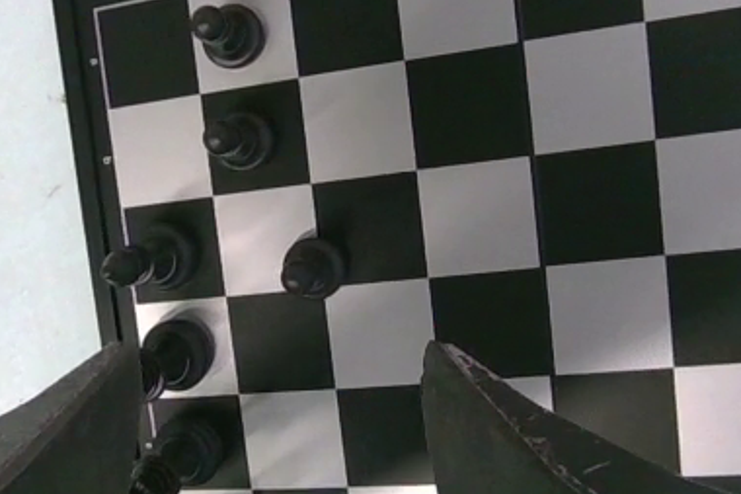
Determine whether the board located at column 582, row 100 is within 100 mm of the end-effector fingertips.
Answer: no
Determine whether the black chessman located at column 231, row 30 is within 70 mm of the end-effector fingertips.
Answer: no
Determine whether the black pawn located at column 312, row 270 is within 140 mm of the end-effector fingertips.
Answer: yes
